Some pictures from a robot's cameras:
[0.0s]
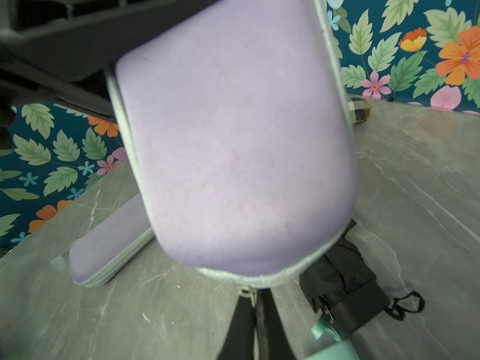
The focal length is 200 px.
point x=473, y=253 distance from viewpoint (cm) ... 21.4
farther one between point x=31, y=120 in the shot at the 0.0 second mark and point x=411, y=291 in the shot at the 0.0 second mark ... point x=31, y=120 in the shot at the 0.0 second mark
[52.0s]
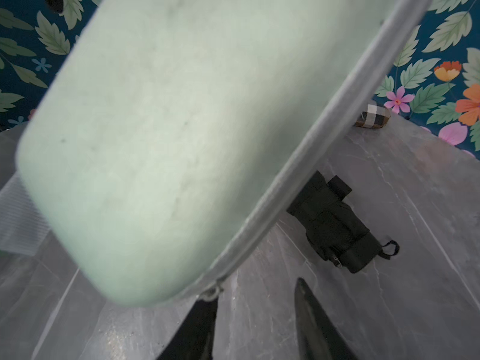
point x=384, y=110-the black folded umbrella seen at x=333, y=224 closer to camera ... black folded umbrella seen at x=333, y=224
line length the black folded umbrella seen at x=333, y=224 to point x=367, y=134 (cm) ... 25.3
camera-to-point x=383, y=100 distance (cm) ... 45.1
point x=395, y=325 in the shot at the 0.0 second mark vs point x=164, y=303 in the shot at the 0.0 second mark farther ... point x=164, y=303 in the shot at the 0.0 second mark
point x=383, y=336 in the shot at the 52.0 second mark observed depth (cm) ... 22.0
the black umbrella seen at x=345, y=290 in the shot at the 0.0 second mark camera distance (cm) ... 19.2
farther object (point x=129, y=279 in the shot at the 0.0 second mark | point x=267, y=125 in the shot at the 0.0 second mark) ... point x=129, y=279 in the shot at the 0.0 second mark
